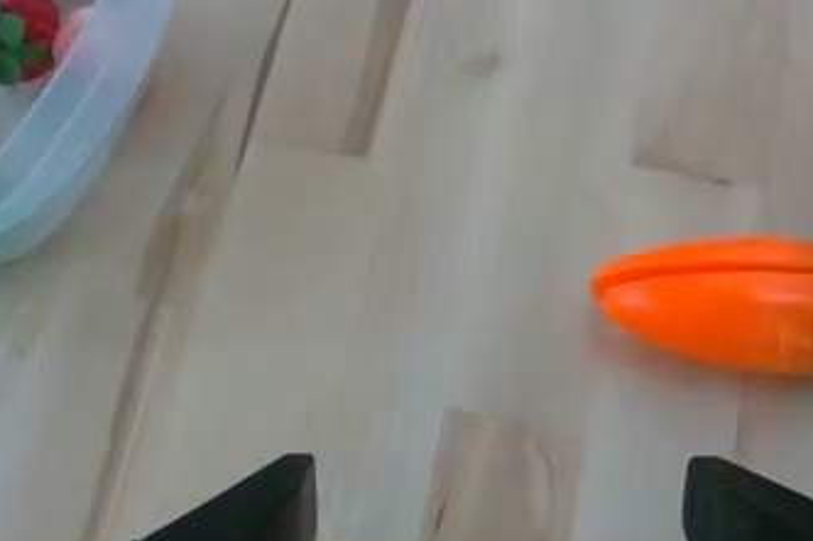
Suppose the picture is rotated 270 degrees counterclockwise. Is the strawberry at (1, 28) then in the bottom or top half?
top

With col = int(2 * x / width), which index would the orange toy carrot get, column 1 or column 0?
column 1

Going by the picture, should the orange toy carrot be shifted left or right to make it less off-centre?
left

